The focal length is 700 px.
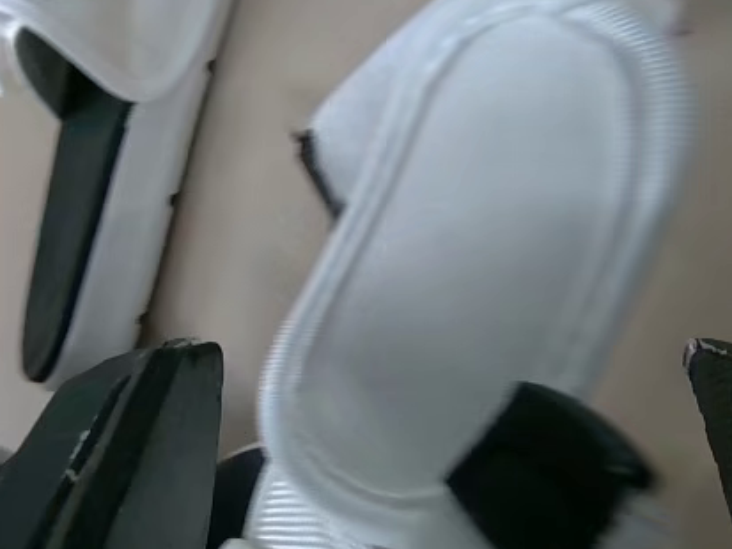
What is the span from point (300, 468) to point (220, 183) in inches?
6.41

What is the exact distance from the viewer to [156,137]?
0.25 metres

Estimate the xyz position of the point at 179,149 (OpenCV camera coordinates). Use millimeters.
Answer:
(-67, -45, 254)

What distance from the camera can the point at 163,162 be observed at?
0.825 ft

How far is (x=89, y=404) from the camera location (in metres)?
0.07

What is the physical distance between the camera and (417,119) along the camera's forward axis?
0.393 feet

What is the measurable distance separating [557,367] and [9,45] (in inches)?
8.63

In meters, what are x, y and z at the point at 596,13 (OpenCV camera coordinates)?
(0.035, -0.039, 0.104)

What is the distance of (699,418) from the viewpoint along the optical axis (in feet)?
0.32

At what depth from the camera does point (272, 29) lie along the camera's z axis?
0.24 metres

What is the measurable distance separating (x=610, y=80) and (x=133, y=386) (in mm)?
76

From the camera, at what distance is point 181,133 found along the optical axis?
251 mm

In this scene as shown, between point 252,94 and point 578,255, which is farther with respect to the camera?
point 252,94

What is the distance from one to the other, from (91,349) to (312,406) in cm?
17.2

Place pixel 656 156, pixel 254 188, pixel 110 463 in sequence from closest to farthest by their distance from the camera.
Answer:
pixel 110 463 < pixel 656 156 < pixel 254 188

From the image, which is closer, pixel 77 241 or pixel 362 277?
pixel 362 277

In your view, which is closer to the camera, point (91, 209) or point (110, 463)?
point (110, 463)

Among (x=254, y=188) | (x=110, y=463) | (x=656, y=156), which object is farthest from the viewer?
(x=254, y=188)

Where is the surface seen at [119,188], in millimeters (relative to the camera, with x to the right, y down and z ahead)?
(-86, -30, 247)

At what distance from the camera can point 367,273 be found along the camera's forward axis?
114 mm

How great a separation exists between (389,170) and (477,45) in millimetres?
26

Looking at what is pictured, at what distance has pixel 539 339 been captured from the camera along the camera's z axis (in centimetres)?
9.8

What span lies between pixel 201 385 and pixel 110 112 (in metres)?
0.19
